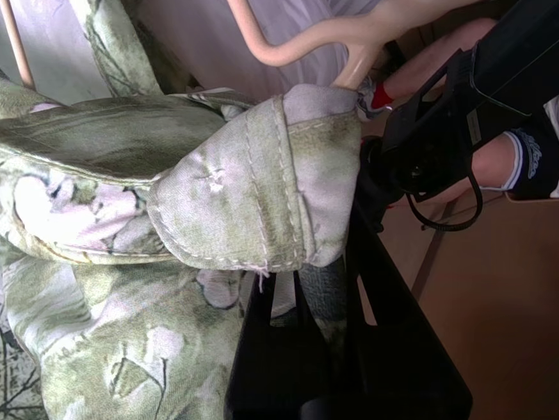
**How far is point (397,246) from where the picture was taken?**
Point (397,246) sits about 142.0 cm away.

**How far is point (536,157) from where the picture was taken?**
Point (536,157) sits about 100.3 cm away.

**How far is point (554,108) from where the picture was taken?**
Point (554,108) sits about 101.2 cm away.

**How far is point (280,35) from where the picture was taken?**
Point (280,35) sits about 50.8 cm away.

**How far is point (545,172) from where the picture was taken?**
Point (545,172) sits about 102.4 cm away.

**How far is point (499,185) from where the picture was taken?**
Point (499,185) sits about 101.0 cm away.

